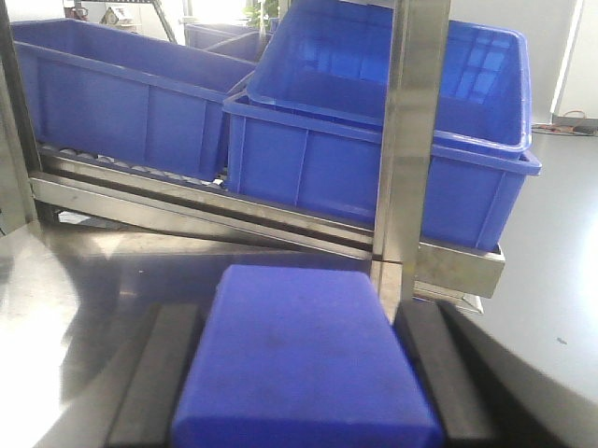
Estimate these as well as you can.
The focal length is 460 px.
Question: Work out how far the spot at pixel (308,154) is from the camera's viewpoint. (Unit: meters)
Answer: Approx. 0.711 m

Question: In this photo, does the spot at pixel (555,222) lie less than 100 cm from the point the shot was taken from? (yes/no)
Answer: No

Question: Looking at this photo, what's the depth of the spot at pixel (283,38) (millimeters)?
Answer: Approx. 822 mm

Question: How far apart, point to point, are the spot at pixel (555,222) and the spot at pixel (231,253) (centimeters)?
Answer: Approx. 221.1 cm

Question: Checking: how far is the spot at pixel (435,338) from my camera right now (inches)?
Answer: Approx. 3.8 in

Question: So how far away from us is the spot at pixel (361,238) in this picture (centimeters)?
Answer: Approx. 71.2 cm

